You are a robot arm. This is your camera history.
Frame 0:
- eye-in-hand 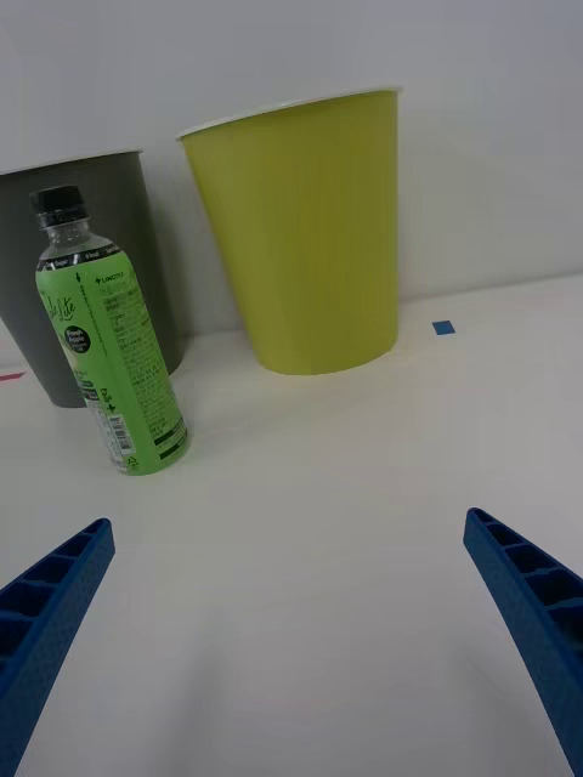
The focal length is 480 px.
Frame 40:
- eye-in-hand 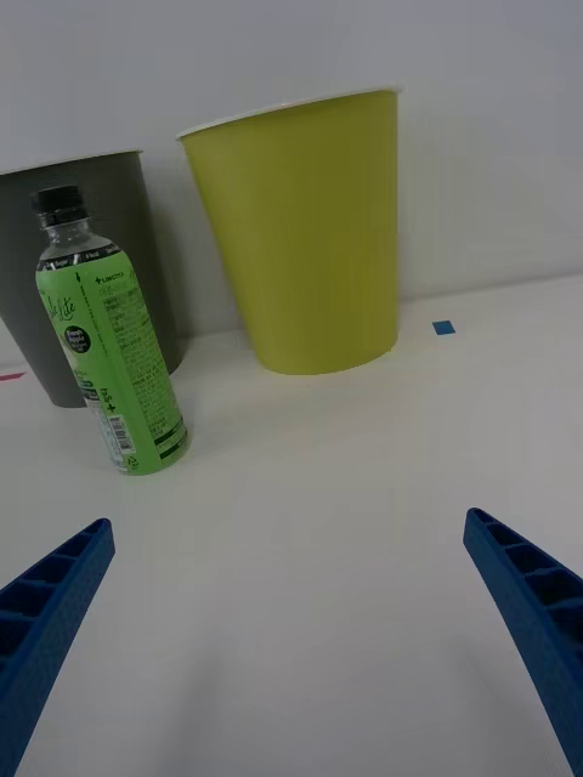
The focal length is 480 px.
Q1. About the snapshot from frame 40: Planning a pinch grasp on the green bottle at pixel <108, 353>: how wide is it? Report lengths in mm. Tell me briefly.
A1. About 63 mm across.

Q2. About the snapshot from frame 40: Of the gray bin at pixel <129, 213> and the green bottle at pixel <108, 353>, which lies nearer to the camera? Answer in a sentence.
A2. It looks like the green bottle is nearer.

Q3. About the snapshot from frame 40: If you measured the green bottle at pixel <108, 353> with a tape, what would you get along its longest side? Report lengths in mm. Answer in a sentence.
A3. It's 208 mm long.

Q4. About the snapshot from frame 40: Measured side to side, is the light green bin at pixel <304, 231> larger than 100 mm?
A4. Yes

